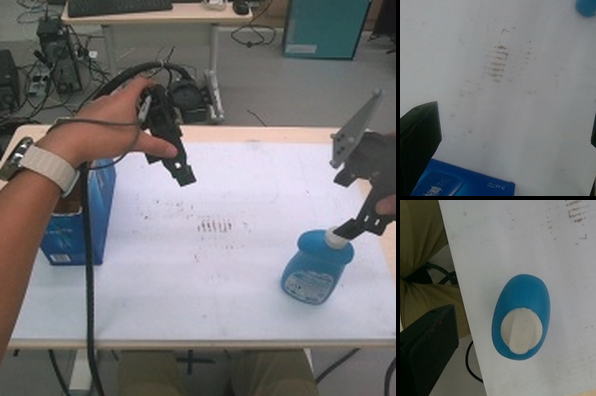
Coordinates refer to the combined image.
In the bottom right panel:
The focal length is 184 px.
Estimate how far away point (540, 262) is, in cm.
33.3
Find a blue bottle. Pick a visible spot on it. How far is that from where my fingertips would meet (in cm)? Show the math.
Where the fingertips would meet: pixel (537, 311), depth ≈ 11.2 cm
Blue bottle: pixel (521, 322), depth ≈ 13.8 cm
Forward = object depth - fingertip depth = 13.8 - 11.2 = 2.6 cm
Right of the fingertips ≈ -1.0 cm
Down from the fingertips ≈ 1.0 cm
Distance = sqrt(forward^2 + right^2 + down^2) = sqrt(2.6^2 + (-1.0)^2 + 1.0^2) = 3.0 cm
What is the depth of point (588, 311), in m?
0.34
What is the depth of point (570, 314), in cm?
34.0
